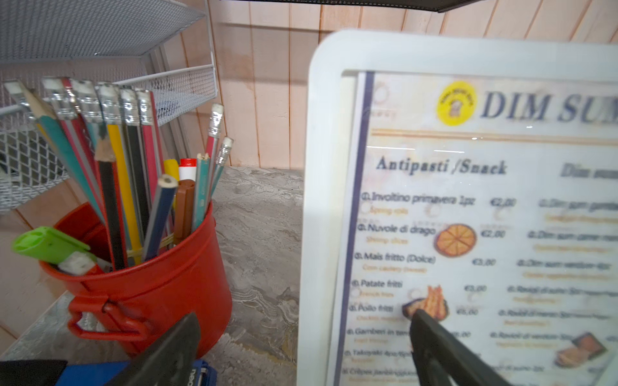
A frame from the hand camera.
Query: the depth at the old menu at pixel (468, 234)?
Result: Close to 3.4 in.
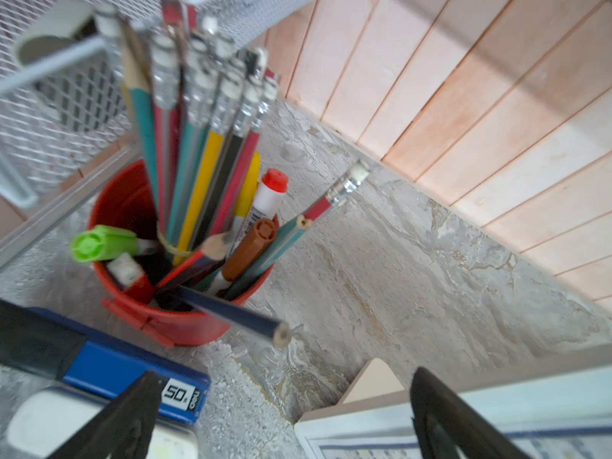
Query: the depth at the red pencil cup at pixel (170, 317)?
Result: Close to 4.3 in.
